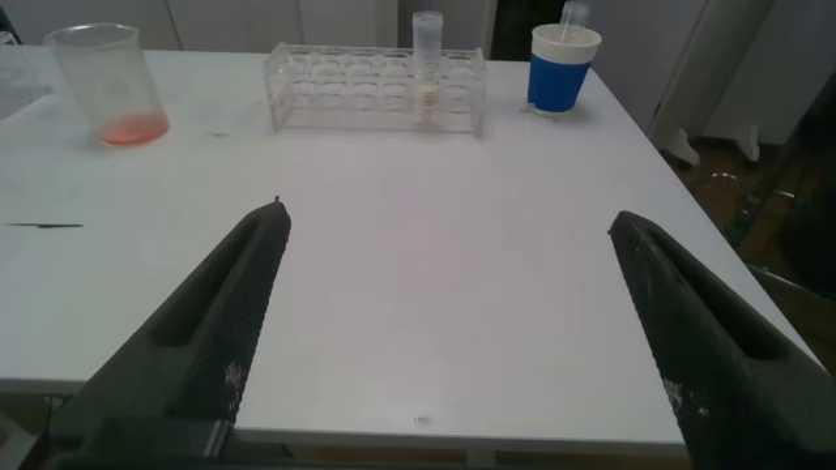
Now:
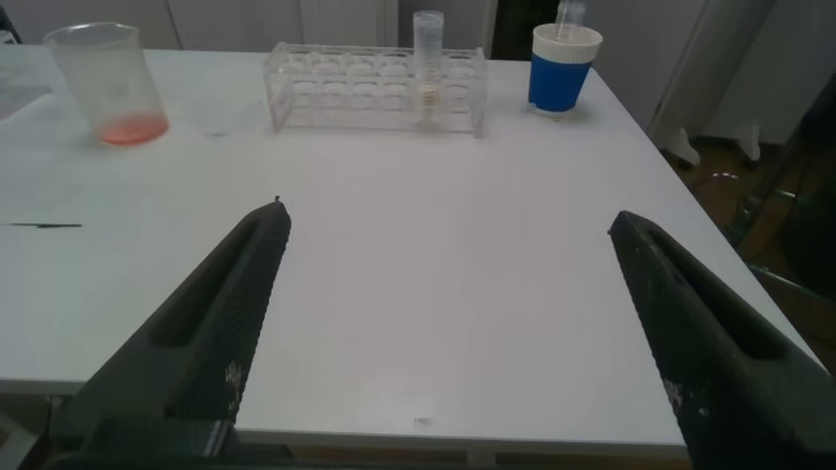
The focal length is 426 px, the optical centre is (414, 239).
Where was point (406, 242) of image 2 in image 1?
[406, 242]
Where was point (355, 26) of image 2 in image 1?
[355, 27]
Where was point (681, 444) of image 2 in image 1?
[681, 443]
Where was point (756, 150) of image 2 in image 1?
[756, 151]
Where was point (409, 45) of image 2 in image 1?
[408, 45]
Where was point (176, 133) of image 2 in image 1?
[177, 134]
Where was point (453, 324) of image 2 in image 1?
[453, 323]
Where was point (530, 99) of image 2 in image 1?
[530, 100]
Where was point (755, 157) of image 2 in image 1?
[754, 157]
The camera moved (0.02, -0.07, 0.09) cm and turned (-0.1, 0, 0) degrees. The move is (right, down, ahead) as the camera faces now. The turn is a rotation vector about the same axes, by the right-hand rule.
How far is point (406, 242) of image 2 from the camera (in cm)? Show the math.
Same point in image 1: (406, 242)
Lens distortion: small
Without the rotation = (406, 242) rotated by (0.1, 0, 0) degrees = (406, 241)
Shift in y = 241 - 242 = -1 px, too small to triangulate
Estimated depth ~ 34.9 cm
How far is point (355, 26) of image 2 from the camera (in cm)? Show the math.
Same point in image 1: (355, 27)
Lens distortion: small
Without the rotation = (355, 27) rotated by (0.1, 0, 0) degrees = (355, 26)
Shift in x = 355 - 355 = 0 px, too small to triangulate
Estimated depth ~ 111.3 cm
